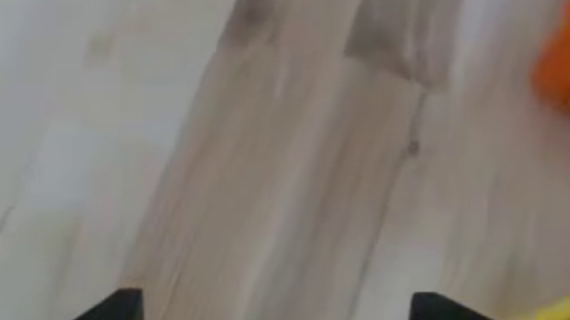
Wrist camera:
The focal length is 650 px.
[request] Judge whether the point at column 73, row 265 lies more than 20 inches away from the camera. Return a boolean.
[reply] false
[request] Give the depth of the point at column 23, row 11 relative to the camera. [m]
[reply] 0.234
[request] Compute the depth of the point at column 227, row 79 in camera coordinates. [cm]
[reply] 23.6
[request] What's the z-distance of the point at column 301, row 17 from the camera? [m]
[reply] 0.247
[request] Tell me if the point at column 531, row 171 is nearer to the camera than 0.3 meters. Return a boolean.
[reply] true
